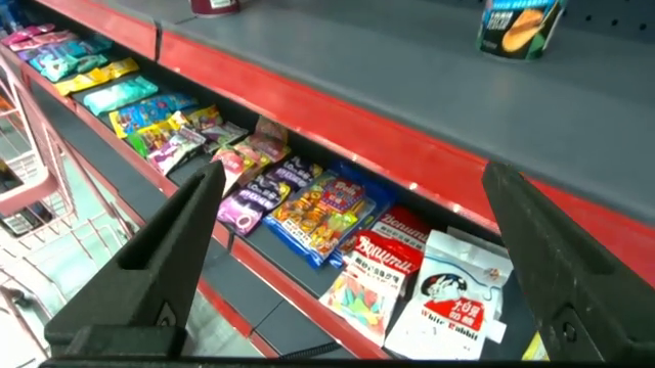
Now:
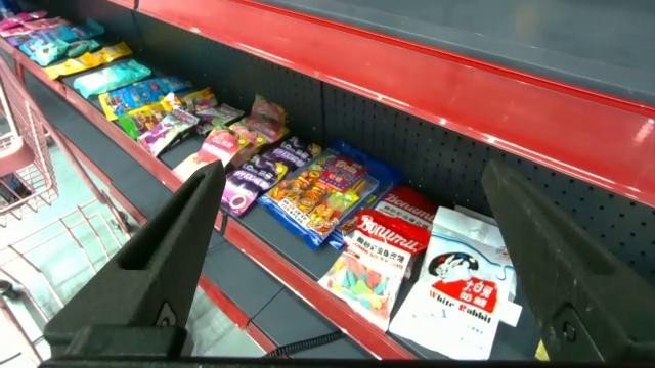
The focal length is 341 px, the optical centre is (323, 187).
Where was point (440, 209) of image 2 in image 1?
[432, 232]
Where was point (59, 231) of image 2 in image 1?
[71, 243]
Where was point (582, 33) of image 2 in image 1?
[541, 117]
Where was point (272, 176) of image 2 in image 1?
[276, 196]
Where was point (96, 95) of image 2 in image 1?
[106, 112]
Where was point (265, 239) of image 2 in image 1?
[270, 258]
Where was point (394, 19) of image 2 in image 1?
[386, 101]
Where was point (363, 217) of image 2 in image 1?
[361, 238]
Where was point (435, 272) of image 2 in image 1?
[427, 292]
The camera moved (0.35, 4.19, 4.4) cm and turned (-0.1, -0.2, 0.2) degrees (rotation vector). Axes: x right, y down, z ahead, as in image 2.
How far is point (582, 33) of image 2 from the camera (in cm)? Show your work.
Match in image 1: (541, 117)
Lens distortion: small
Without the rotation = (541, 117) rotated by (0.1, 0.2, -0.2) degrees = (543, 115)
Disparity in y = 115 - 33 = 82 px
Pixels from centre = 115 - 187 = -72 px
Depth = (focal length * move down - pixels from centre * move ahead) / disparity = (341 * 4.19 - (-72) * 4.4) / 82 = (1428.79 - (-316.8)) / 82 = 1745.59 / 82 = 21.3 cm
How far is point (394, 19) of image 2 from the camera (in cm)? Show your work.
Match in image 1: (386, 101)
Lens distortion: small
Without the rotation = (386, 101) rotated by (0.1, 0.2, -0.2) degrees = (387, 100)
Disparity in y = 100 - 19 = 81 px
Pixels from centre = 100 - 187 = -87 px
Depth = (focal length * move down - pixels from centre * move ahead) / disparity = (341 * 4.19 - (-87) * 4.4) / 81 = (1428.79 - (-382.8)) / 81 = 1811.59 / 81 = 22.4 cm
